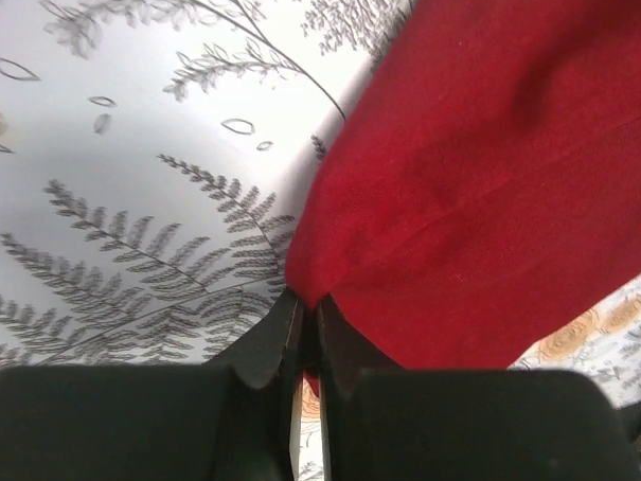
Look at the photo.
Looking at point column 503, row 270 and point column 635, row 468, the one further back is point column 503, row 270.
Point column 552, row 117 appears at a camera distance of 130 mm.
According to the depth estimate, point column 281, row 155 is 121 mm from the camera.
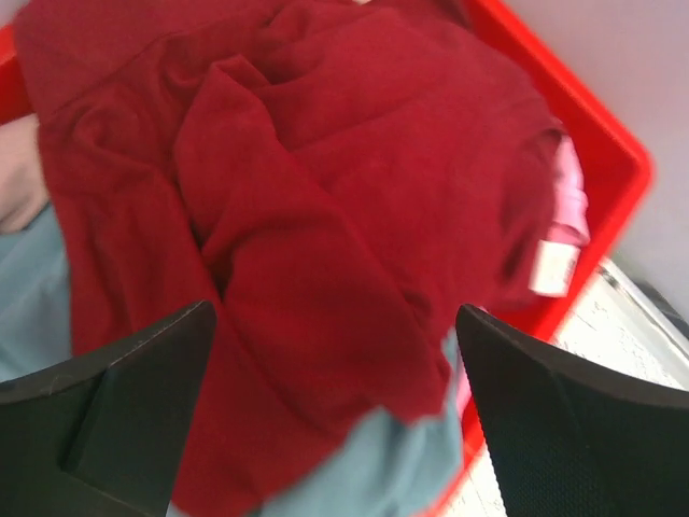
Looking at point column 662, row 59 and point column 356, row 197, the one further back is point column 662, row 59.
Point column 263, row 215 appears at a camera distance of 177 mm.
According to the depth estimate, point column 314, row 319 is 173 mm from the camera.
